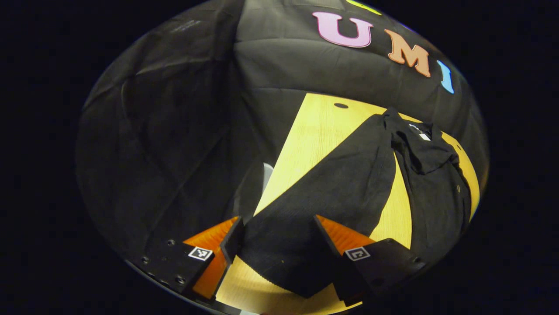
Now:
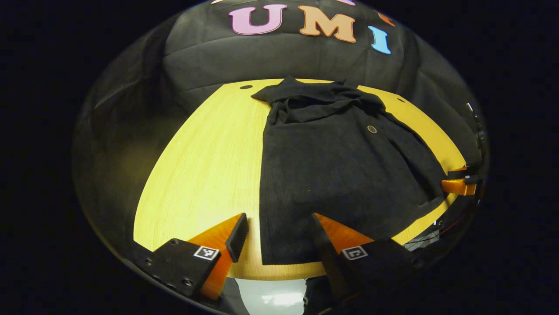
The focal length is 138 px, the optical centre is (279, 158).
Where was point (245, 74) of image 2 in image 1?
[329, 87]
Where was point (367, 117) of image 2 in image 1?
[449, 171]
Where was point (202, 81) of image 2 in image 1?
[281, 82]
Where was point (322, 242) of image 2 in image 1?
on the gripper
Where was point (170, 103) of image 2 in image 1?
[235, 98]
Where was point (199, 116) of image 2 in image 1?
[308, 130]
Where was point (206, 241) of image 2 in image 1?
on the gripper
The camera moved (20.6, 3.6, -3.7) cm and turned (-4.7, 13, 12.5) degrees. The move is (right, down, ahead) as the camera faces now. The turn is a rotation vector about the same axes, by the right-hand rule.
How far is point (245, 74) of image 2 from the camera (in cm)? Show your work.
Same point in image 1: (329, 87)
Lens distortion: too large to triangulate
Depth ≈ 58.5 cm
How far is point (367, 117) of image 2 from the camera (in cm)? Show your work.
Same point in image 1: (449, 171)
Lens distortion: too large to triangulate
Depth ≈ 25.9 cm
